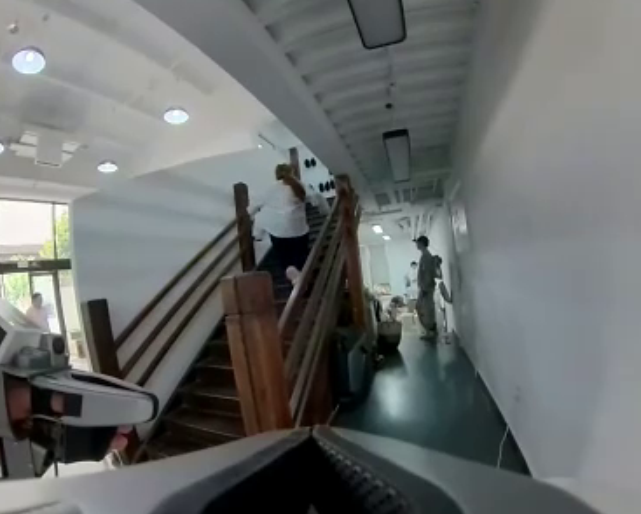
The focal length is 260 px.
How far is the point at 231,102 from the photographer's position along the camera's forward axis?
5877mm

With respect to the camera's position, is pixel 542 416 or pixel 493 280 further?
pixel 493 280

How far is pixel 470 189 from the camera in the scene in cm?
243.1

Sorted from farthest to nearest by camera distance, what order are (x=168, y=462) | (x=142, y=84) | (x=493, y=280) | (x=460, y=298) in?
1. (x=142, y=84)
2. (x=460, y=298)
3. (x=493, y=280)
4. (x=168, y=462)

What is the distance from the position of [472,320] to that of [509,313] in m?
1.358

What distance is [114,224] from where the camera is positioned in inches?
73.13

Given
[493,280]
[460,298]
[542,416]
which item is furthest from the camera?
[460,298]

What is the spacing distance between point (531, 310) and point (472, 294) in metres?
1.699

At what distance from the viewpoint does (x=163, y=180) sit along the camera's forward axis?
2.452m

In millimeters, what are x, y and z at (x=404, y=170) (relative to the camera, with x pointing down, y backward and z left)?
(-977, -2880, -930)

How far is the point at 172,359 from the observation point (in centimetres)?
208.0

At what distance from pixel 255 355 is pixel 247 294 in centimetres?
24.5

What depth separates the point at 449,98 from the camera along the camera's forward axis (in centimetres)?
211.9

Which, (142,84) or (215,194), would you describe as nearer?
(215,194)

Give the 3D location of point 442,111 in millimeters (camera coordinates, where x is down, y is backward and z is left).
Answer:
(-1424, -2323, -1164)

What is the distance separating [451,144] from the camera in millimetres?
2968

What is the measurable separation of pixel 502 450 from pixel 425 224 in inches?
168.90

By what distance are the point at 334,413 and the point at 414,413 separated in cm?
72.2

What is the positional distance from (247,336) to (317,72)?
1799 mm

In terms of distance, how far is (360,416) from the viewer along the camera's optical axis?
208.2 cm

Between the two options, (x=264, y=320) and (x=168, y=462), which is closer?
(x=168, y=462)

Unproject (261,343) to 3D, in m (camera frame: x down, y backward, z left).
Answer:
(0.332, -0.967, 0.231)

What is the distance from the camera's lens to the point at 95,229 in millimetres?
1683
